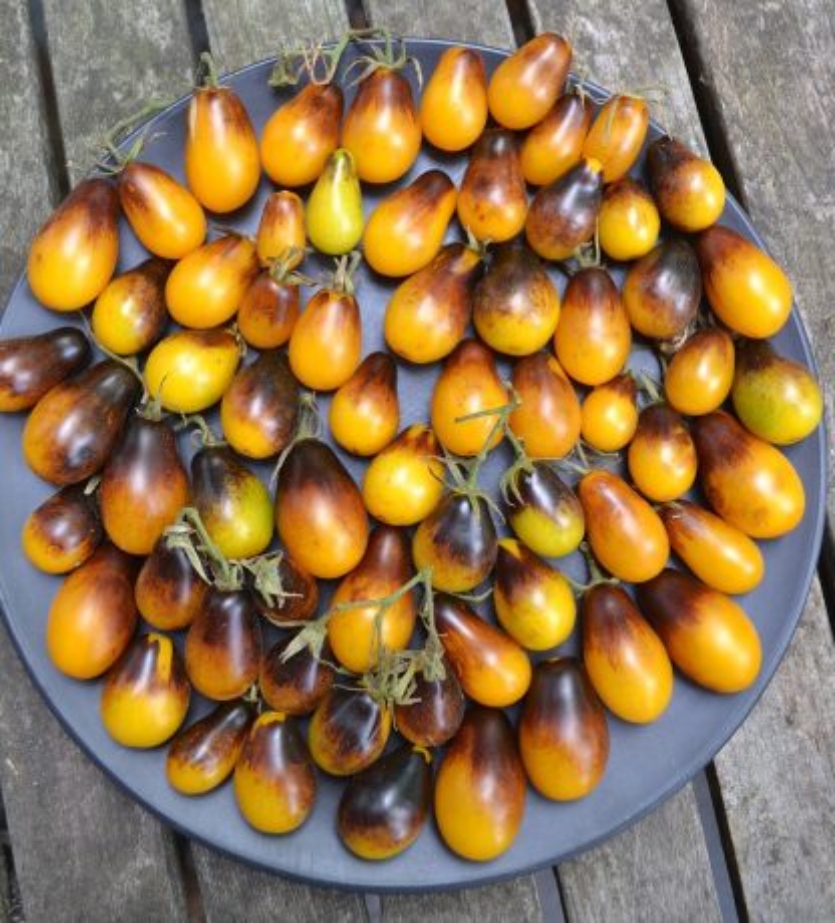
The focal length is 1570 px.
| the pear-shaped tomato at column 480, row 787 width across | 2.8 centimeters. |
| the pear-shaped tomato at column 480, row 787 estimated length | 4.8 centimeters. |
| the pear-shaped tomato at column 480, row 787 camera distance | 49.5 centimeters. |
